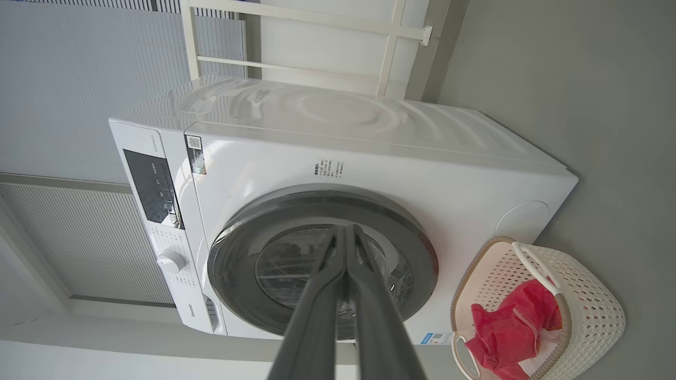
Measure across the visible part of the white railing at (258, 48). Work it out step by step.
Physical span ≈ 75.8 cm
Edges: (186, 48), (394, 48)
Apparent span = 394 - 186 = 208 px
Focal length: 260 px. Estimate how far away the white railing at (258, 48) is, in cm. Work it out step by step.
Depth = focal length · physical span / apparent span = 260 · 75.8 / 208 = 94.8 cm
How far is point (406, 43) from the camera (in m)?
1.062
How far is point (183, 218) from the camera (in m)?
0.484
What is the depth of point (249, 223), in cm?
42.9
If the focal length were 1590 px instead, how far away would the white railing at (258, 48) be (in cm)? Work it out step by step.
Depth = focal length · physical span / apparent span = 1590 · 75.8 / 208 = 579.4 cm
